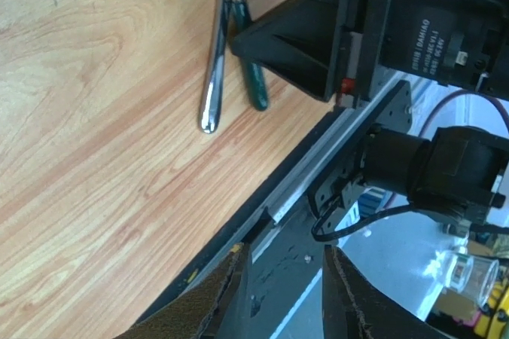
Q: Which way, and how far, should the hand shift sideways to be centered on the green handle located at (257,88)?
A: Left by 2.4 centimetres.
Q: how far in front of the tool tip is the green handle located at (257,88), along the approach
A: 20.6 centimetres.
